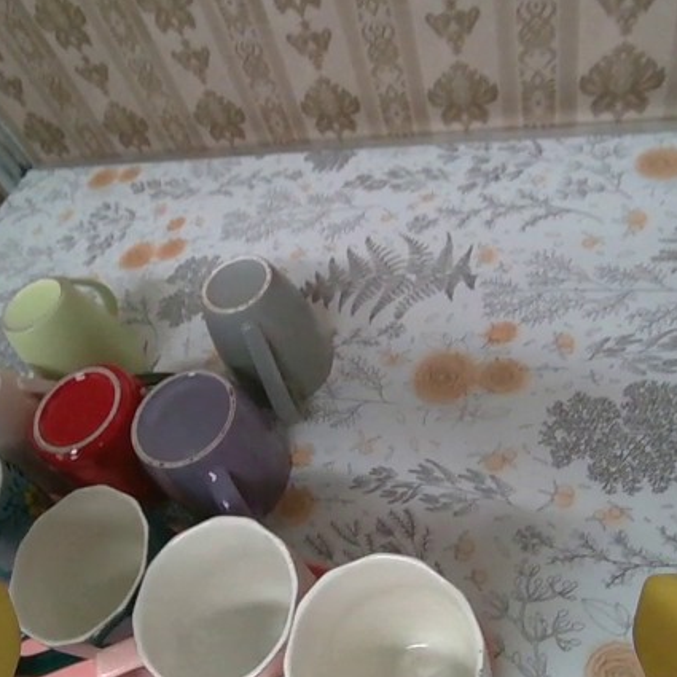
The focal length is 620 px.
Reading the photo right to left like a line of Arabic text, do you come to the purple mug at (212, 451) before or after the photo's centre?
1: after
2: before
Answer: 1
After mirroring the image left-to-right, is the red mug at (82, 424) on the left or right side?
1: left
2: right
Answer: 2
Camera's view: is leftward or rightward the way to push the cream mug at (223, 588) so it ends up touching the pale green mug at (61, 332)?
1: rightward
2: leftward
Answer: 2
To help a person at the camera spot the pale green mug at (61, 332), should I tell them it's right or left of the cream mug at (223, 588)?
1: right
2: left
Answer: 2
If you pull the red mug at (82, 424) toward the centre of the photo, on which side of it are you, right or left?
1: left
2: right
Answer: 2
